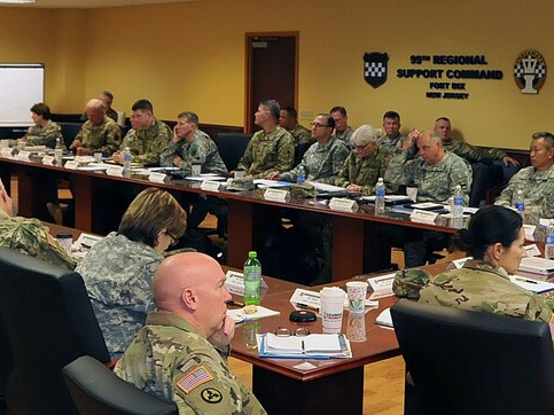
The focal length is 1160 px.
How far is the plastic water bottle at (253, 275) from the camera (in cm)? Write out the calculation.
Endpoints: (252, 250), (252, 306)
Physical span ≈ 21.0 cm
Apparent span = 306 - 250 = 56 px
Depth = focal length * physical span / apparent span = 1160 * 21.0 / 56 = 435.0 cm
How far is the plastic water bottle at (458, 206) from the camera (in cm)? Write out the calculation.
Endpoints: (458, 185), (457, 228)
Physical span ≈ 25.3 cm
Apparent span = sqrt((458 - 457)^2 + (228 - 185)^2) = 43 px
Depth = focal length * physical span / apparent span = 1160 * 25.3 / 43 = 682.5 cm
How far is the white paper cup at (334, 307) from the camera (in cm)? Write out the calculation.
Endpoints: (333, 286), (332, 333)
Physical span ≈ 16.0 cm
Apparent span = sqrt((333 - 332)^2 + (333 - 286)^2) = 47 px
Depth = focal length * physical span / apparent span = 1160 * 16.0 / 47 = 394.9 cm
